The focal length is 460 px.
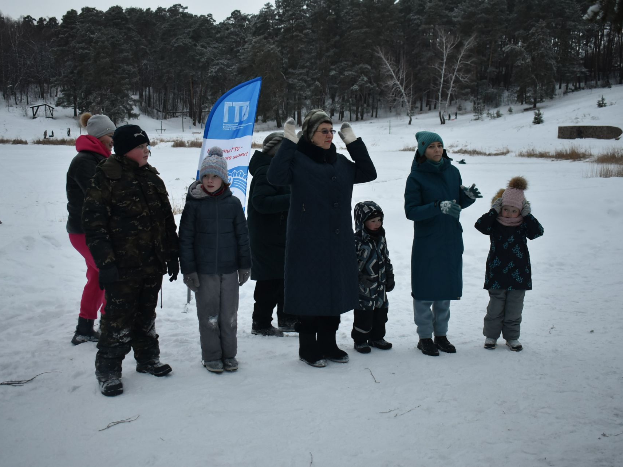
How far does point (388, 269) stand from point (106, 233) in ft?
7.57

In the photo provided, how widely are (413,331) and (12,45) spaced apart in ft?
224

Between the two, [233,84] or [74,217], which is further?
[233,84]

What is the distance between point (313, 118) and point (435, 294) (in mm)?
1787

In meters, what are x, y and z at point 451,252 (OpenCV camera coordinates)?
(1.20, 0.16, 3.99)

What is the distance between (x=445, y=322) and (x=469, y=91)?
47.4 metres

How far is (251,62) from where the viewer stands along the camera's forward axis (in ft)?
152

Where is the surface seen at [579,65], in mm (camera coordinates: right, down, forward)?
(25928, -16299, 45388)

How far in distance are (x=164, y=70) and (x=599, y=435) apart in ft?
195

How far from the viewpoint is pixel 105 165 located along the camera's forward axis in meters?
3.26

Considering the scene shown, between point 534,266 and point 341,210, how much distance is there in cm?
463

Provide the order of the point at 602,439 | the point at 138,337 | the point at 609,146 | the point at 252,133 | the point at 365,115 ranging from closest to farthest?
the point at 602,439
the point at 138,337
the point at 252,133
the point at 609,146
the point at 365,115

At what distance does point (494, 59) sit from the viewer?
161ft

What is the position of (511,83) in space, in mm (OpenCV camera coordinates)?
(20470, -15299, 47720)

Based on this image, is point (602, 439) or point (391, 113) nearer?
point (602, 439)

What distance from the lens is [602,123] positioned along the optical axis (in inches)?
1111

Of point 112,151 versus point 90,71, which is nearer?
point 112,151

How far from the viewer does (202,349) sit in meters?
3.63

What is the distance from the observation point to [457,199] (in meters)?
4.07

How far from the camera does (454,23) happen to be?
50.4 meters

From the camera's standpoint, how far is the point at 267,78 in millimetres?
45596

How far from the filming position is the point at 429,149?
390cm

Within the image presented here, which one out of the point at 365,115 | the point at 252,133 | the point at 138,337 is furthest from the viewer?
the point at 365,115
